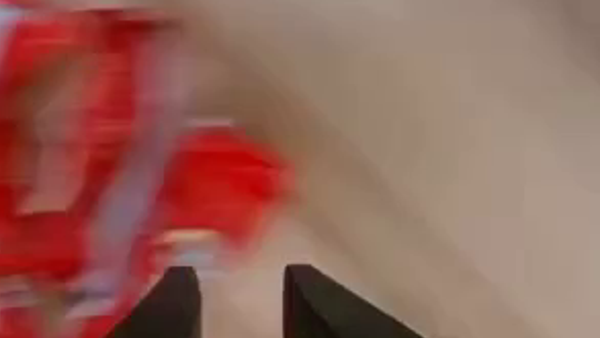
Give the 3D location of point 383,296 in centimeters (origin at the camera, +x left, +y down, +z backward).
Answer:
(-2.3, 3.6, -19.2)

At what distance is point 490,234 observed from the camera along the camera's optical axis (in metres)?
0.184

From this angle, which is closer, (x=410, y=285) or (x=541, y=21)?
(x=541, y=21)

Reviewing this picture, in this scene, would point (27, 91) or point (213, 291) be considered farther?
point (213, 291)

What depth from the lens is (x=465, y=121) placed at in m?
0.177

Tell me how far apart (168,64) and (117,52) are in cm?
1.4

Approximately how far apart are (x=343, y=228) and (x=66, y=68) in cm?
8.6

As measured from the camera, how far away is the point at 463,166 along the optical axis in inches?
7.09

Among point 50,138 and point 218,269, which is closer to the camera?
point 50,138

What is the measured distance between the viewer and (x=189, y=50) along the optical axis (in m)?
0.182

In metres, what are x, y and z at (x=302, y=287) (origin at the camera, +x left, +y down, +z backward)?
(0.000, 0.017, -0.098)

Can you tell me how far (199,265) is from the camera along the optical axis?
18.6 centimetres

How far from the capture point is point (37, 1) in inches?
7.03

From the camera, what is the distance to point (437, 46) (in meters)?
0.173

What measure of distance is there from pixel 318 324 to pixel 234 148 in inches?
3.77

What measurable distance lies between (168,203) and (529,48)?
0.097m

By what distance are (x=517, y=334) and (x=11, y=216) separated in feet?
0.470

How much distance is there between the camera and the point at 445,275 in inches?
7.41

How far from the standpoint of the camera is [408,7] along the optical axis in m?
0.172

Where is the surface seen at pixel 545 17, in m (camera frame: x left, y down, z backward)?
(-0.057, -0.036, -0.168)

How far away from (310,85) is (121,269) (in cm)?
7.2
